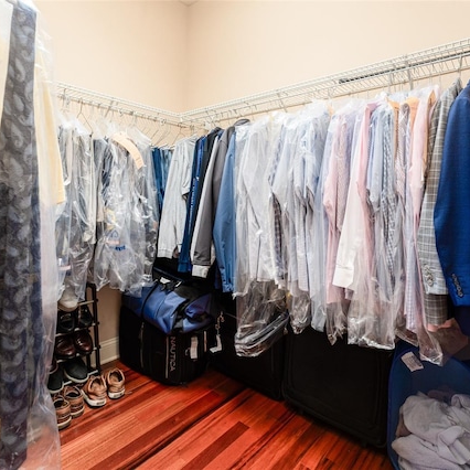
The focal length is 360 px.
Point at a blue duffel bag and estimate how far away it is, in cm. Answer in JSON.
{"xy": [174, 307], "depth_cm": 181.4}
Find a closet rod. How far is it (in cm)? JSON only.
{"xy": [115, 105], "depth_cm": 205.4}
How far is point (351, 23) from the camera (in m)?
1.712
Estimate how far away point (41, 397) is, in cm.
84.6
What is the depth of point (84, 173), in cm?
167.2
